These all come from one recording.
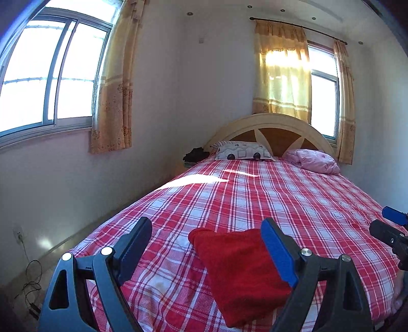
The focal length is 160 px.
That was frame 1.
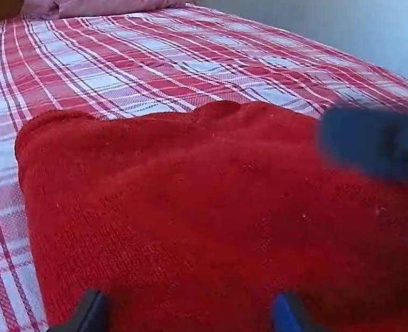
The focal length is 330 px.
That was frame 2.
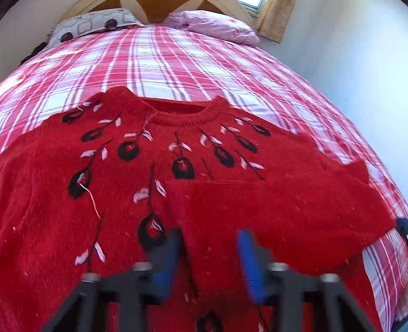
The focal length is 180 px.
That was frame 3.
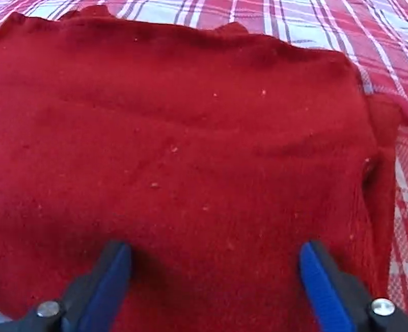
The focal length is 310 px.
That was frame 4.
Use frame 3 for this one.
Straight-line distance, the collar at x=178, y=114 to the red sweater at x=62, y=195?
Approximately 6.1 inches.

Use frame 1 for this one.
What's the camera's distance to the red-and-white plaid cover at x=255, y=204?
Approximately 25.6 inches.

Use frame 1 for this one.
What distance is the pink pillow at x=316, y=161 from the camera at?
Approximately 50.9 inches.

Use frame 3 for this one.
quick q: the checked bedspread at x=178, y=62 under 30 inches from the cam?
Yes.

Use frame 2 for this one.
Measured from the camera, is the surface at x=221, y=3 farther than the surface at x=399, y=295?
Yes.

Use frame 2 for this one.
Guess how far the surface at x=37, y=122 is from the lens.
Approximately 9.4 inches.

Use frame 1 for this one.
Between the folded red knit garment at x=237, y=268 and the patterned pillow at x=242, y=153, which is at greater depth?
The patterned pillow.

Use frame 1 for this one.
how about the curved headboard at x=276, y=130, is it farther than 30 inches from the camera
Yes.

